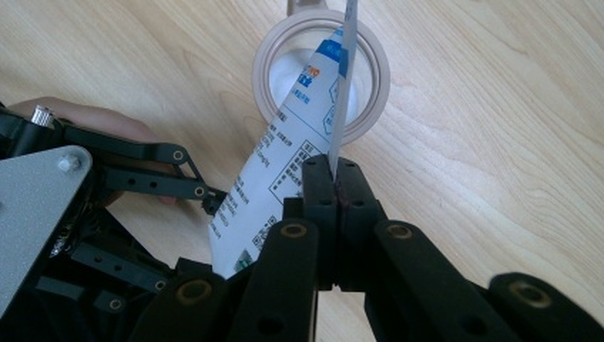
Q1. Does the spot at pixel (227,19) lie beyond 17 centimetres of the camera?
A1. yes

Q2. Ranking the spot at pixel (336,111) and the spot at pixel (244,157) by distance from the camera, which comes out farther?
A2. the spot at pixel (244,157)

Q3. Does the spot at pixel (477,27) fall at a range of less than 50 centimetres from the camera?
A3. yes

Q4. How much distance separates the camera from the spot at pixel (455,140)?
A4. 28 centimetres

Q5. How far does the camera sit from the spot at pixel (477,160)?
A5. 28 centimetres

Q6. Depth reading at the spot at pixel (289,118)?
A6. 14 centimetres

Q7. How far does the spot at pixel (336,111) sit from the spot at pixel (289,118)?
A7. 3 centimetres

